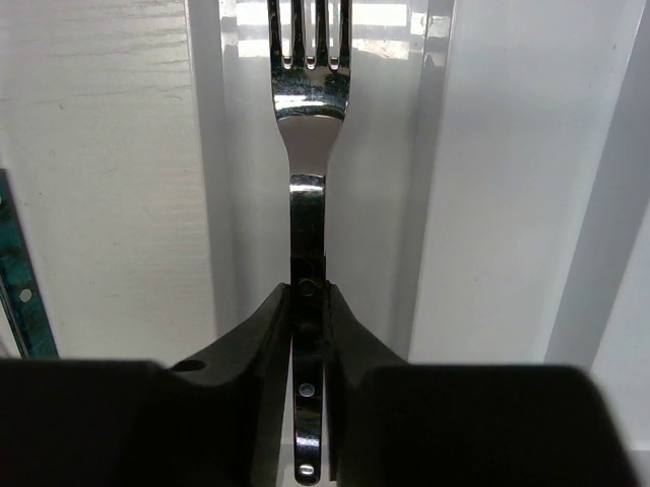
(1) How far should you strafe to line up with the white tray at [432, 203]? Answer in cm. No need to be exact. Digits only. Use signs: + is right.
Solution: 5
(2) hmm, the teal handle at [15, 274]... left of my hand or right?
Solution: left
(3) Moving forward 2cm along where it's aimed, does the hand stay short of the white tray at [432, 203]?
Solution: Yes
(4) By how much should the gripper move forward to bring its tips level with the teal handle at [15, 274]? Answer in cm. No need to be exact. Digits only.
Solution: 2
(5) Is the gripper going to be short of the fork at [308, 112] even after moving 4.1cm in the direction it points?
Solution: No
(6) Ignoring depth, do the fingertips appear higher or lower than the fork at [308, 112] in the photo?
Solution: Lower
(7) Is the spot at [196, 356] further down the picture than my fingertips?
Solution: Yes
